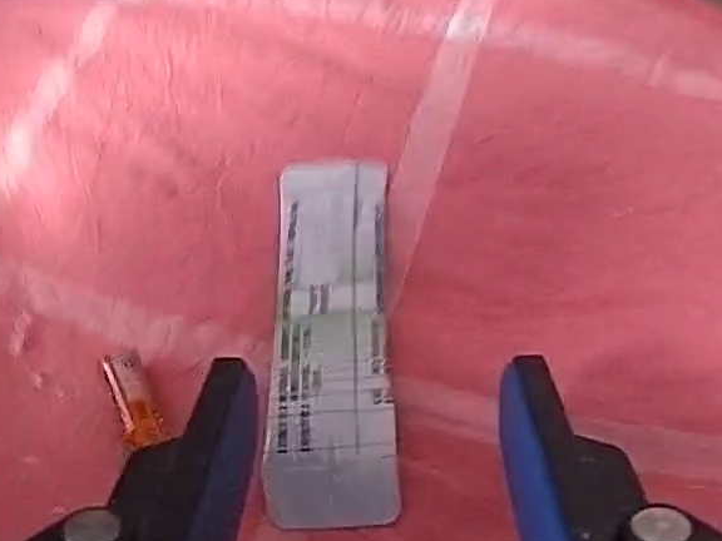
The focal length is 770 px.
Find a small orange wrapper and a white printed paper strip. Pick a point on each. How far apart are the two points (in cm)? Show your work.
Small orange wrapper: at (134, 396), depth ≈ 13.6 cm
White printed paper strip: at (335, 358), depth ≈ 13.7 cm
Gap in the image plane ≈ 3.9 cm
Depth gap = 13.7 - 13.6 = 0.1 cm
Total distance = sqrt(gap in the image plane^2 + depth gap^2) = sqrt(3.9^2 + 0.1^2) = 3.9 cm
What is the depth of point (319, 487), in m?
0.123
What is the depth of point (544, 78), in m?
0.182
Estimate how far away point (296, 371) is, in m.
0.136
